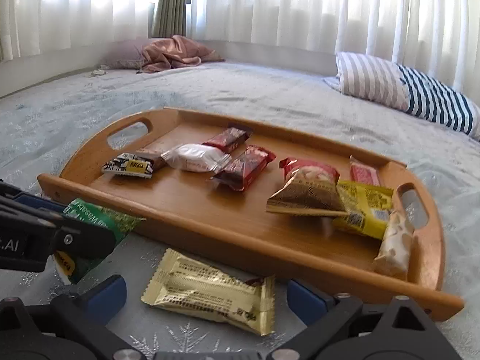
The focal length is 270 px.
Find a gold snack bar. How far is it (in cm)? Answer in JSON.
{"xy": [211, 291], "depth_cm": 15.2}
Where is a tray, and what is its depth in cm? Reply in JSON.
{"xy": [283, 251], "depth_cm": 16.3}
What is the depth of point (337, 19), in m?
1.131
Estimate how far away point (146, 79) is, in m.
0.816
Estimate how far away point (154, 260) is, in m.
0.185
